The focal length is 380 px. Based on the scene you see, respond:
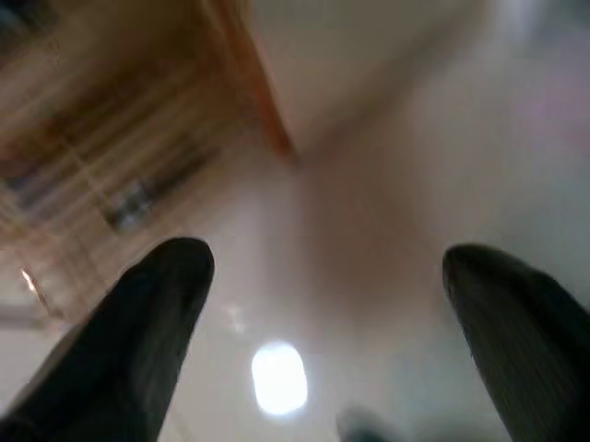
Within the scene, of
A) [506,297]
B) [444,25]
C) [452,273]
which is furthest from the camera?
[444,25]

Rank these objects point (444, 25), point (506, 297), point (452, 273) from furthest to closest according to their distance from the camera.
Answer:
point (444, 25)
point (452, 273)
point (506, 297)

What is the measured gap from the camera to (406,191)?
85.6 centimetres

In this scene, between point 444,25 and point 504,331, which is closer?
point 504,331

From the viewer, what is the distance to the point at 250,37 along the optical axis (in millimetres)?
476

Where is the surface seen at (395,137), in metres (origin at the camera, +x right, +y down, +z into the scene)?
(0.230, -0.195, 0.886)

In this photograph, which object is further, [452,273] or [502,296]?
[452,273]

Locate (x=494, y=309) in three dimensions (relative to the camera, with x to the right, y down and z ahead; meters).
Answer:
(0.041, 0.019, 0.079)

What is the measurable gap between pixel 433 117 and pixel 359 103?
7.00 inches

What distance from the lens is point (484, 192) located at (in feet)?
2.752

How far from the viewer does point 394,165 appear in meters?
0.872

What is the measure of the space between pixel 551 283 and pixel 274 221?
2.622ft

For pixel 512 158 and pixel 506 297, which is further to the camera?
pixel 512 158

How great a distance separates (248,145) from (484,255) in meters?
0.842

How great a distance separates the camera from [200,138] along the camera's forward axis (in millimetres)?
887

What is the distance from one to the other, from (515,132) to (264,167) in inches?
22.95

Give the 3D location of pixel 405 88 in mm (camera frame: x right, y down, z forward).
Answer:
(261, -319, 907)

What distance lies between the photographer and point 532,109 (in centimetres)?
84.1

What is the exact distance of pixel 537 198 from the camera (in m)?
0.829

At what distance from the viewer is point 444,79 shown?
89.2 centimetres

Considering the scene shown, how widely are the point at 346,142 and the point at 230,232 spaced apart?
13.74 inches

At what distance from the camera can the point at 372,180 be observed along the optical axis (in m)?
0.870

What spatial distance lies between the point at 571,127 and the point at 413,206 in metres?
0.387
